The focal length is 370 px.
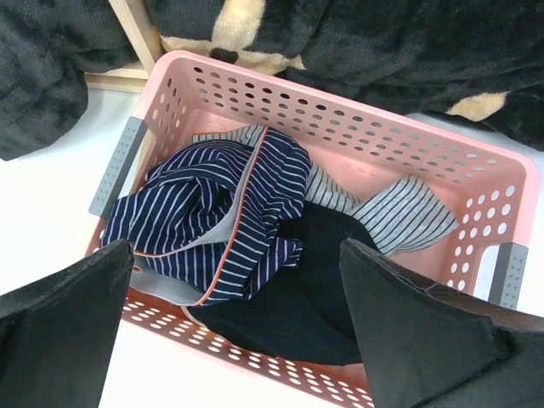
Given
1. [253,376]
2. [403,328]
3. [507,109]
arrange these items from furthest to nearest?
1. [507,109]
2. [253,376]
3. [403,328]

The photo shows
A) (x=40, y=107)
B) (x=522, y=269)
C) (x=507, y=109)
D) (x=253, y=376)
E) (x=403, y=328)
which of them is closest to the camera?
(x=403, y=328)

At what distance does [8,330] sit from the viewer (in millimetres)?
66

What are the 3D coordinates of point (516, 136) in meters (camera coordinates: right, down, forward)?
(0.207, -0.058, 0.331)

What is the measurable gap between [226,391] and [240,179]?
18.4cm

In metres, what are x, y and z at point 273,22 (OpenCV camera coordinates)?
(0.000, -0.122, 0.247)

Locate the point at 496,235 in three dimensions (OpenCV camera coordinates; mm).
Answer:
(163, 23, 282)

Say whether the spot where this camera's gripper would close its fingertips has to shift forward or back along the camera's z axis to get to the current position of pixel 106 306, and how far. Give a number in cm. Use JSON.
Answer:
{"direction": "back", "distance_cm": 3.3}

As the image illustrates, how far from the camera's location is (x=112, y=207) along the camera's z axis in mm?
263

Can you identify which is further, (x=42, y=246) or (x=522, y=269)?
(x=42, y=246)

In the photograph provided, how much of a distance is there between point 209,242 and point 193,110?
15.9cm

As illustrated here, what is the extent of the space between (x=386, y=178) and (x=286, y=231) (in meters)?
0.128

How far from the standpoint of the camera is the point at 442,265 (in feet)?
1.093

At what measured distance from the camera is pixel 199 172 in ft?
0.822

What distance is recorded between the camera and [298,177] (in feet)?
0.942

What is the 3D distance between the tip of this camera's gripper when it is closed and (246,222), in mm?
98

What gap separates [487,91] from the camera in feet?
0.999

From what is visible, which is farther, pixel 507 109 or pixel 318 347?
pixel 507 109

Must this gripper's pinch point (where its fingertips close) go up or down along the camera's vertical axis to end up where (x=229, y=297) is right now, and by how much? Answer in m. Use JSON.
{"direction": "down", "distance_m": 0.046}

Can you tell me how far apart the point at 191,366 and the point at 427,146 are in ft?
0.871

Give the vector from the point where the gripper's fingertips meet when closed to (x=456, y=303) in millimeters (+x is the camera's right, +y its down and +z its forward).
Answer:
(57, 5, -62)

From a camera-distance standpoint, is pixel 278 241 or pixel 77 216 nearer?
pixel 278 241

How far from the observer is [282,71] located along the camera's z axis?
1.020ft

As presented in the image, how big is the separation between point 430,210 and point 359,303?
205 mm

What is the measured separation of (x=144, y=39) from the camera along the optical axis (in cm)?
26.2

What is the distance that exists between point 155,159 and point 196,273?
0.115 meters

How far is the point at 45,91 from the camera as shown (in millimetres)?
274
